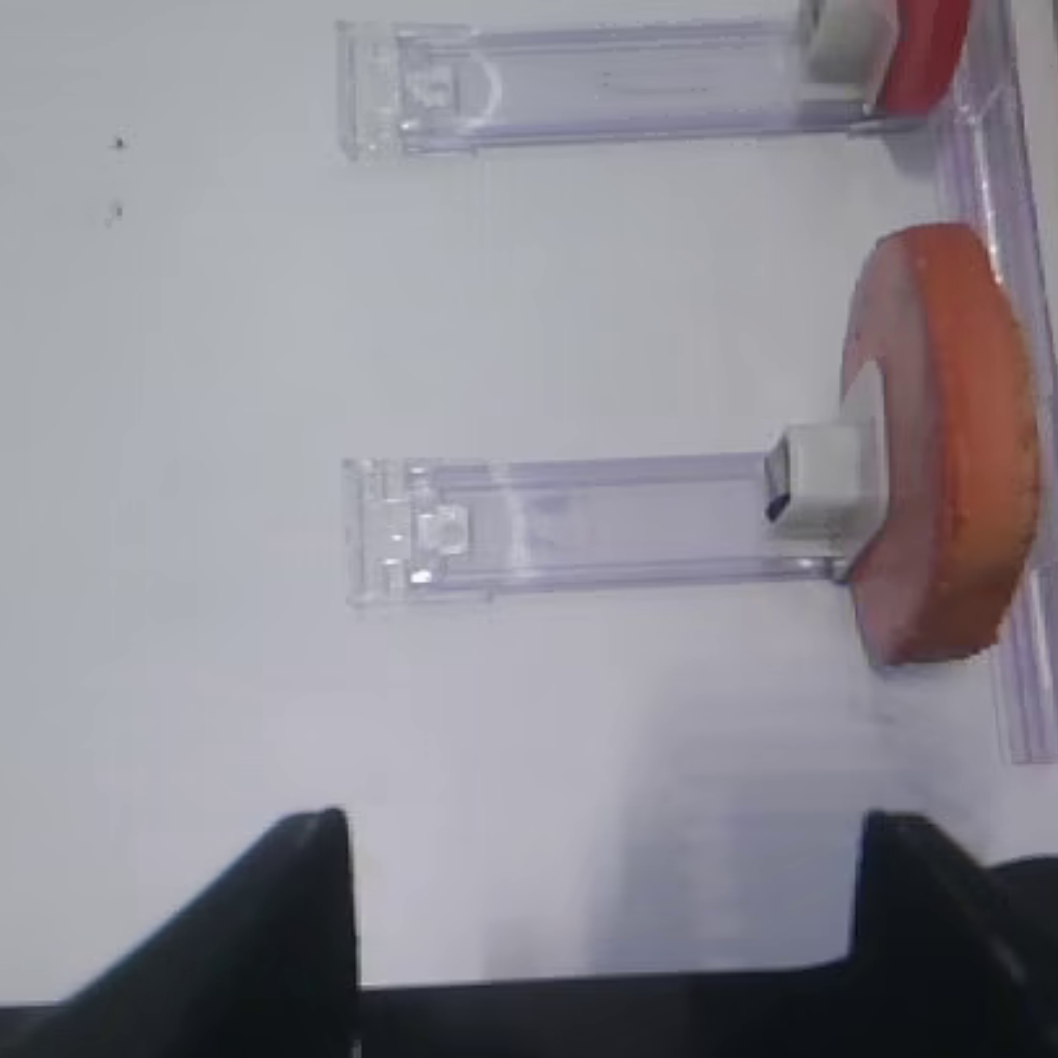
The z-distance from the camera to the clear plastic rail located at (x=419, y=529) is 32.9 cm.
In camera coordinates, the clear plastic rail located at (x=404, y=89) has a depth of 35.7 cm.
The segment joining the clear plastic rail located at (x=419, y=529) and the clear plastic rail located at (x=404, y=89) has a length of 12.6 cm.
